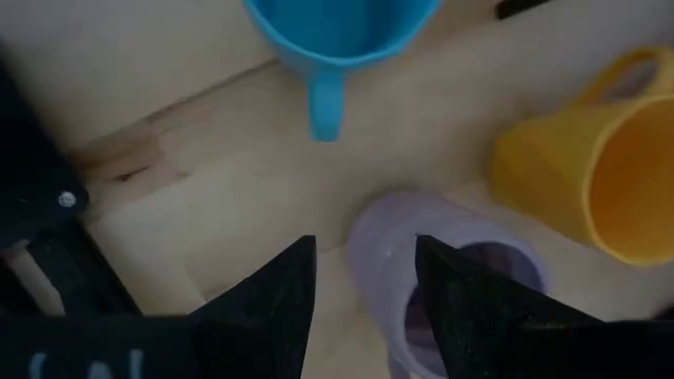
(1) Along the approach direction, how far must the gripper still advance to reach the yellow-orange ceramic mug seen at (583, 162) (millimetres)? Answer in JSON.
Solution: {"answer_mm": 67}
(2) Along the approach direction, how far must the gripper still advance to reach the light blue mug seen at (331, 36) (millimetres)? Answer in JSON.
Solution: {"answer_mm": 153}
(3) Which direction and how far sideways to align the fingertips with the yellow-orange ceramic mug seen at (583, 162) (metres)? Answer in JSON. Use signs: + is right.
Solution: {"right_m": 0.111}
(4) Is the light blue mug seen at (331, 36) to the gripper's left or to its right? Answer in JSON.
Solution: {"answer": "left"}
